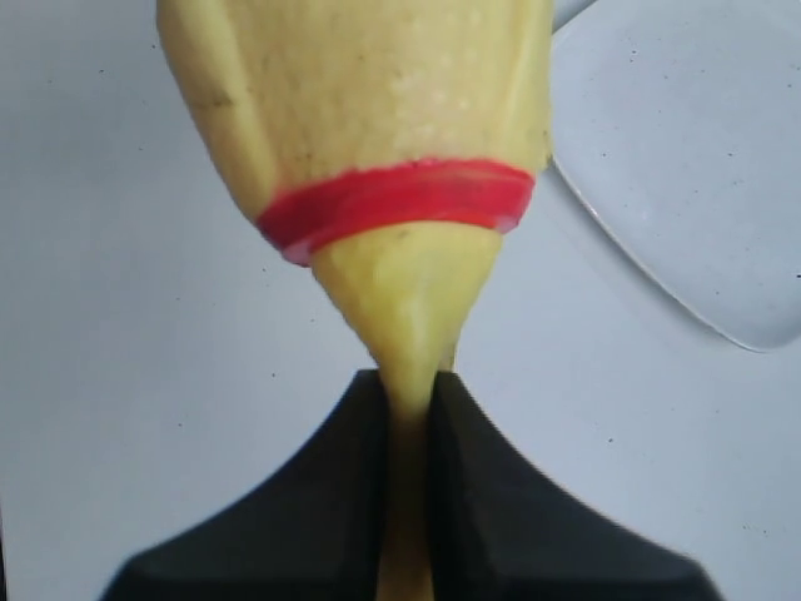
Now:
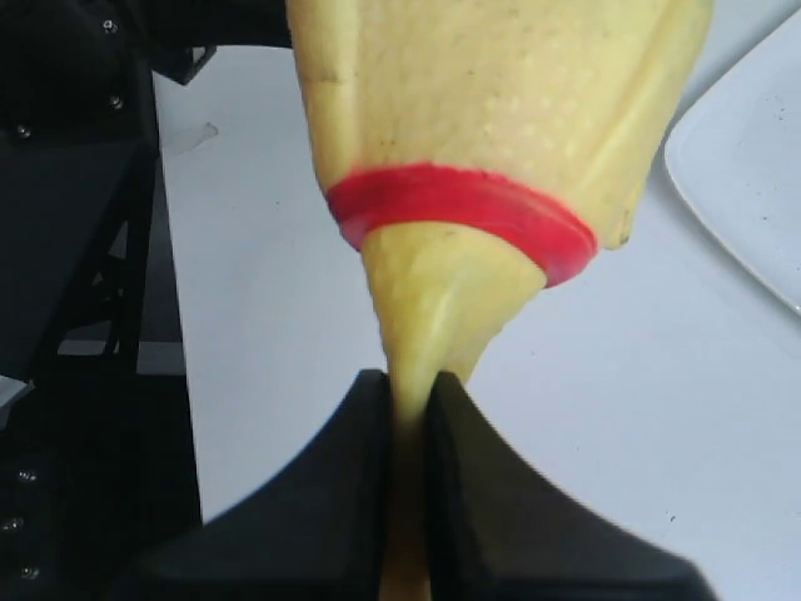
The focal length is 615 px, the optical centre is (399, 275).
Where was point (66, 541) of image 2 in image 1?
out of view
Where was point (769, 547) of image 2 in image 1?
[565, 453]
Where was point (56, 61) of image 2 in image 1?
out of view
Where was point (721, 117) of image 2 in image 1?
[578, 47]
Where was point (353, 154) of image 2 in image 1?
moved
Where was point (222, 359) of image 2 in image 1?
[22, 246]
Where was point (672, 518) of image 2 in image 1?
hidden
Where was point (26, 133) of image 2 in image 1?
out of view
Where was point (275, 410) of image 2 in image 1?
[86, 305]
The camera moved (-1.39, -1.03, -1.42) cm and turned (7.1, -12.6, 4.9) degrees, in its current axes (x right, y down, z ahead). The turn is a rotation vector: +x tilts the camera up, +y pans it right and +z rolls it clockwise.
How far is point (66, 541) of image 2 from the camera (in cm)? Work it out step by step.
Match in image 1: out of view, so can't triangulate
Depth by eye ≈ 36.0 cm
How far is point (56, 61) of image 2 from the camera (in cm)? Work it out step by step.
Match in image 1: out of view, so can't triangulate
Depth by eye ≈ 40.8 cm
